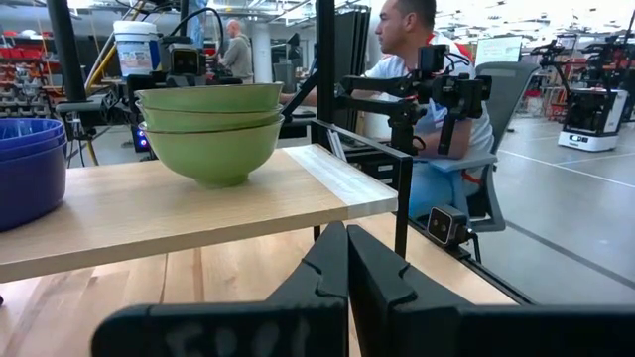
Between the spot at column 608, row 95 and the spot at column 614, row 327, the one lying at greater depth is the spot at column 608, row 95.
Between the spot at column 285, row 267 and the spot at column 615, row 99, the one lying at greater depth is the spot at column 615, row 99.
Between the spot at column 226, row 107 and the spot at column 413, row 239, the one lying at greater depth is the spot at column 413, row 239.
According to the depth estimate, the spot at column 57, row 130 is 237 millimeters from the camera.
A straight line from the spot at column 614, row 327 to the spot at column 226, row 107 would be 246 millimeters long.
